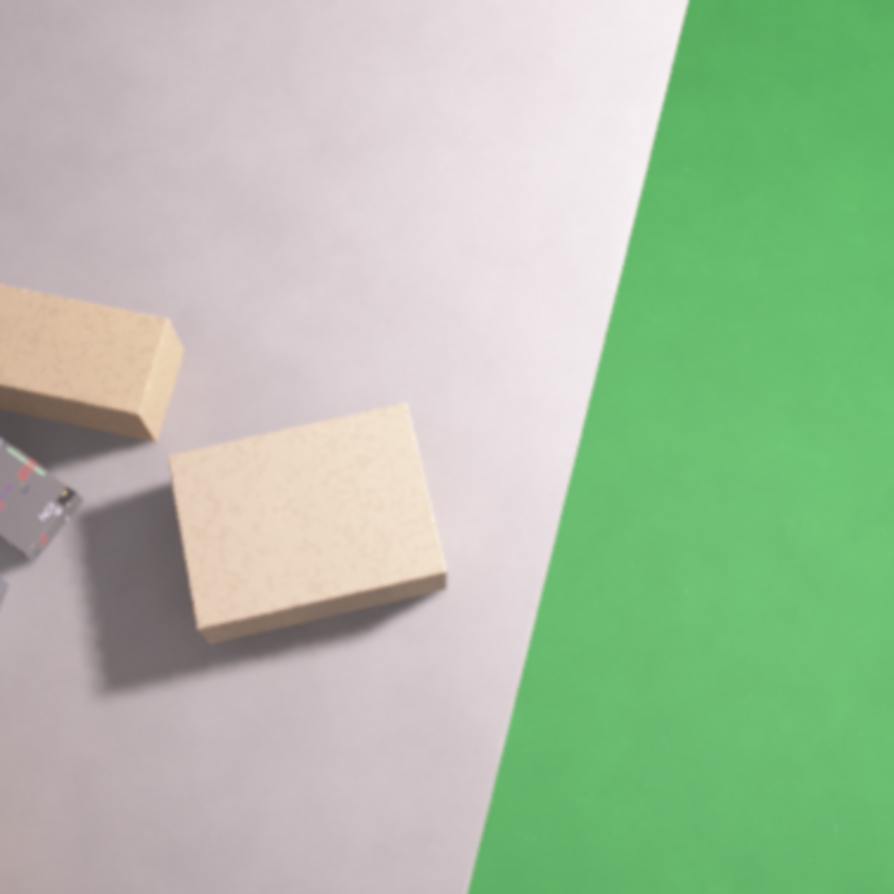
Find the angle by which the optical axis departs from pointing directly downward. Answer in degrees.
17°
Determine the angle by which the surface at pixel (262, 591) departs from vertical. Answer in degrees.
90°
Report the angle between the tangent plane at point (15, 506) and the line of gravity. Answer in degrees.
90°
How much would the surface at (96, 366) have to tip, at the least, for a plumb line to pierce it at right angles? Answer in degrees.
0°
